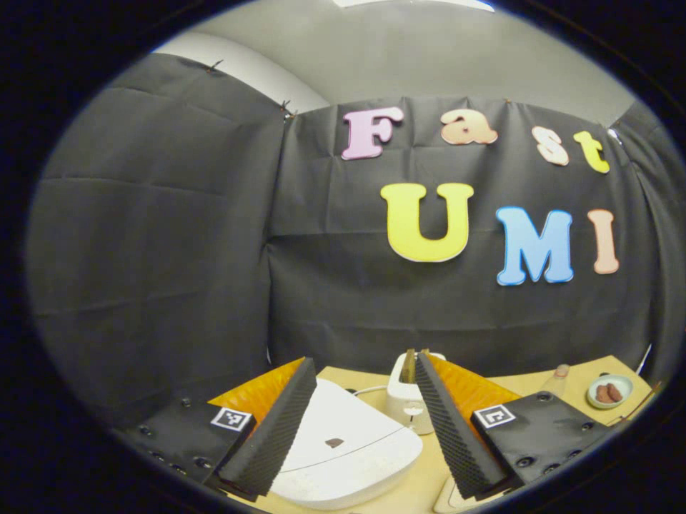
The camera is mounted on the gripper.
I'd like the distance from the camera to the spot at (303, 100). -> 199 centimeters
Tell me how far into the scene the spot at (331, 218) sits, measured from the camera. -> 92 centimeters
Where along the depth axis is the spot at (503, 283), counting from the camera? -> 66 centimeters
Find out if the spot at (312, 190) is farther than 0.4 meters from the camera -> yes
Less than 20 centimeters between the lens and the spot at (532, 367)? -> no
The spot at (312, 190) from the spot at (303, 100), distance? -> 199 centimeters
